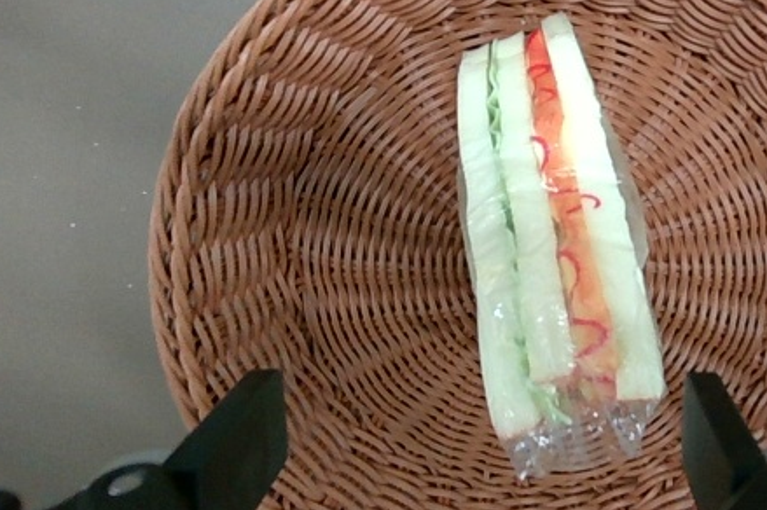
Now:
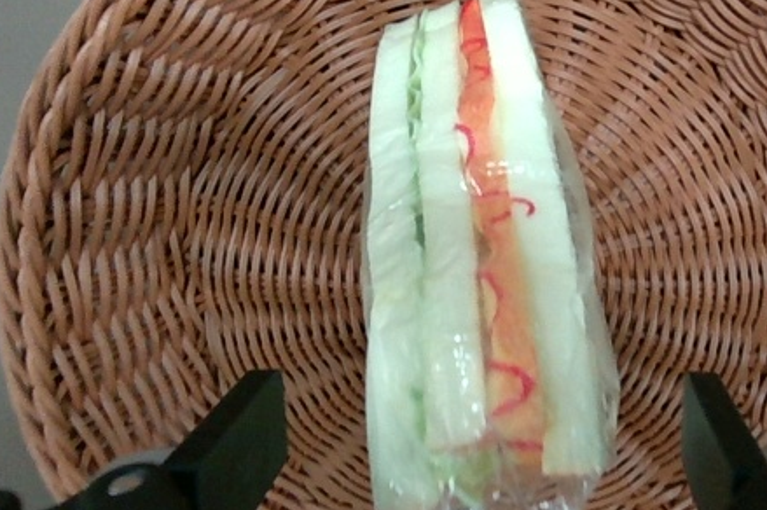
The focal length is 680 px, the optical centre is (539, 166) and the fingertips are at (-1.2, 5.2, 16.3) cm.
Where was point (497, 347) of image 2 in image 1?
[578, 307]
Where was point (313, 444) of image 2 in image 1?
[394, 404]
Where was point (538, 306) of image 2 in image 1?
[609, 276]
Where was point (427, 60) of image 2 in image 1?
[501, 83]
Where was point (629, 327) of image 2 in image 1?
[663, 303]
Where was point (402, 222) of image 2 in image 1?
[496, 214]
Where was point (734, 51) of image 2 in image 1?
[751, 73]
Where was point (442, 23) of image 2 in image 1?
[512, 52]
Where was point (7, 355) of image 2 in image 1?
[158, 323]
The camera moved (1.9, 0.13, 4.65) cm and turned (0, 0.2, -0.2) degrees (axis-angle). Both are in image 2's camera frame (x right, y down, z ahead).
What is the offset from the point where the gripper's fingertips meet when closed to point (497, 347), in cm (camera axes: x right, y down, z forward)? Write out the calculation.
In image 1: (578, 307)
Lens distortion: small
With the camera's turn undone = (578, 307) rotated by (0, -0.2, 0.2) degrees = (575, 307)
Disparity in x = 575 - 497 = 78 px
Pixels from centre = 575 - 539 = 36 px
Depth = (focal length * move right - pixels from centre * move ahead) / disparity = (680 * 1.9 - 36 * 4.65) / 78 = (1292 - 167.4) / 78 = 1124.6 / 78 = 14.4 cm
Right of the camera = (x - centre x) * depth / focal length = (497 - 539) * 14.4 / 680 = -0.9 cm
Down from the camera = (y - centre y) * depth / focal length = (347 - 166) * 14.4 / 680 = 3.8 cm
From the fingertips = (right, down, depth) - fingertips = (-0.9, 3.8, 14.4) - (-1.2, 5.2, 16.3) = (0.3, -1.4, -1.9) cm
Would closing now pinch that exact spot? maybe
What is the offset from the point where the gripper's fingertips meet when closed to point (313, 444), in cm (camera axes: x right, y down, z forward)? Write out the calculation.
In image 1: (394, 404)
Lens distortion: small
With the camera's turn undone = (394, 404) rotated by (0, -0.2, 0.2) degrees = (391, 404)
Disparity in x = 391 - 313 = 78 px
Pixels from centre = 391 - 539 = -148 px
Depth = (focal length * move right - pixels from centre * move ahead) / disparity = (680 * 1.9 - (-148) * 4.65) / 78 = (1292 - (-688.2)) / 78 = 1980.2 / 78 = 25.4 cm
Right of the camera = (x - centre x) * depth / focal length = (313 - 539) * 25.4 / 680 = -8.4 cm
Down from the camera = (y - centre y) * depth / focal length = (444 - 166) * 25.4 / 680 = 10.4 cm
From the fingertips = (right, down, depth) - fingertips = (-8.4, 10.4, 25.4) - (-1.2, 5.2, 16.3) = (-7.2, 5.2, 9.1) cm
Would closing now pinch that exact spot? no
